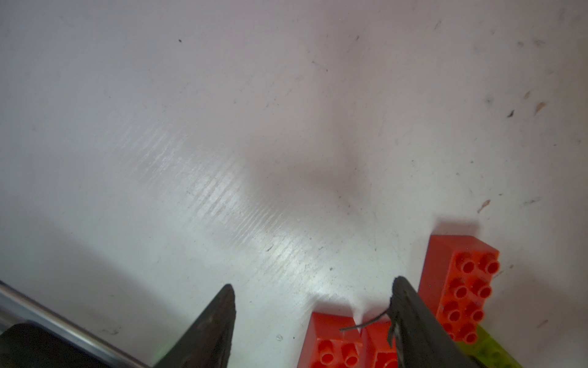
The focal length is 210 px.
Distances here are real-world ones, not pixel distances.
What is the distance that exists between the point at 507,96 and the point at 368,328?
0.165m

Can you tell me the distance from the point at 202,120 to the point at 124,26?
52 millimetres

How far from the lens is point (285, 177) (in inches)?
4.85

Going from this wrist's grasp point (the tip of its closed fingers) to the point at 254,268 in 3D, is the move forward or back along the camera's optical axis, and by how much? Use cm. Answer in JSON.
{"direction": "forward", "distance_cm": 4.0}

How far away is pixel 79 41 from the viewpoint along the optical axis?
0.100 metres

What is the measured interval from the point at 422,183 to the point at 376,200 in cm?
3.1

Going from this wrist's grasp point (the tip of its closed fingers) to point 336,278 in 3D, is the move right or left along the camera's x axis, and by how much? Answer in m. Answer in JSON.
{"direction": "right", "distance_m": 0.029}

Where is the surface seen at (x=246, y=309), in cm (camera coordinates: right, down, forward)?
(-3.4, 8.2, 14.0)

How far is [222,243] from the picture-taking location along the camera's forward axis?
0.129 metres

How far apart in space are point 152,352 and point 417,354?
0.166 meters

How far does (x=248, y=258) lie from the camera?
13.2 cm

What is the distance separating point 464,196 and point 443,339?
0.340ft

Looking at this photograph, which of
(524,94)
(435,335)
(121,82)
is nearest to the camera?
(435,335)

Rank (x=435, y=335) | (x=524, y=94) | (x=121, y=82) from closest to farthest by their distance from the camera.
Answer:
1. (x=435, y=335)
2. (x=121, y=82)
3. (x=524, y=94)

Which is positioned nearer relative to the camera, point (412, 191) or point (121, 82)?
point (121, 82)

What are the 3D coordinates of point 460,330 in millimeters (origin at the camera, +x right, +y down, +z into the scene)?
(109, 93, 136)

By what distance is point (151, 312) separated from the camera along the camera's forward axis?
0.134 metres

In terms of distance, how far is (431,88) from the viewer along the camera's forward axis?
0.120 metres

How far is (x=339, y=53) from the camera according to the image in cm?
11.1

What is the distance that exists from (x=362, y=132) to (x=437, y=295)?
0.359 feet

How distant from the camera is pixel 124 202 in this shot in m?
0.118

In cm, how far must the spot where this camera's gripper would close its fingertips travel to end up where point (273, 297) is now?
5.4

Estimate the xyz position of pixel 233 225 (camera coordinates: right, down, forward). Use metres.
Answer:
(-0.038, 0.026, 0.127)

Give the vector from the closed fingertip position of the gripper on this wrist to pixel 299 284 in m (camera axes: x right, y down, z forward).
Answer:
(0.003, 0.015, 0.045)

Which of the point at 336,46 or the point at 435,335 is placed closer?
the point at 435,335

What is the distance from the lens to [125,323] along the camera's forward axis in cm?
13.5

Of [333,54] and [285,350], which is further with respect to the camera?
[285,350]
